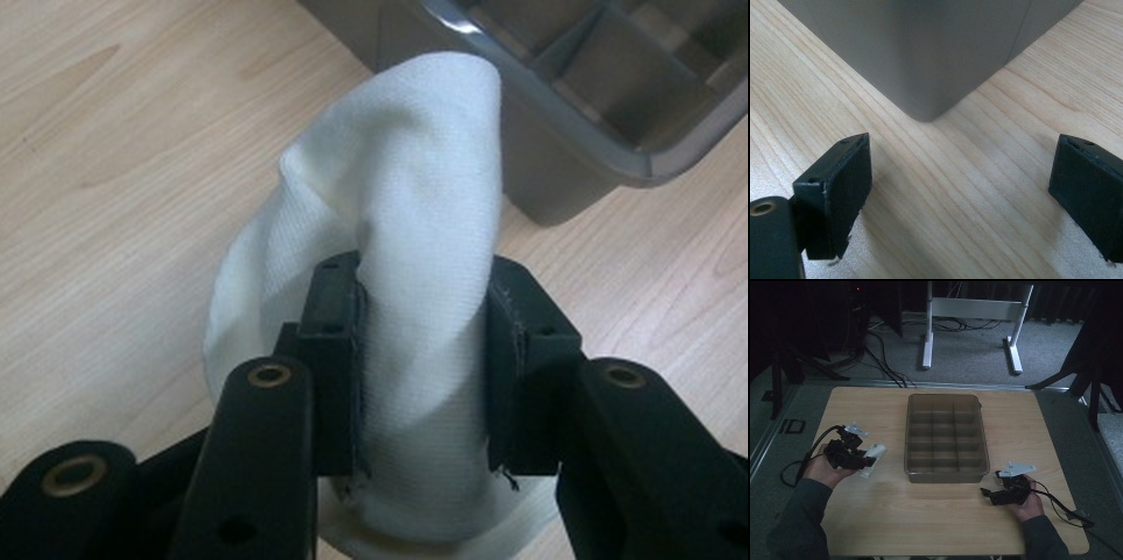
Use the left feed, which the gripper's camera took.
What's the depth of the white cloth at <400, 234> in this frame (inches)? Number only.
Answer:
3.6
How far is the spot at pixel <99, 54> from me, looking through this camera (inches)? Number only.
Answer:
9.8
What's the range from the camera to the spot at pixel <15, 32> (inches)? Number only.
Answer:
9.8
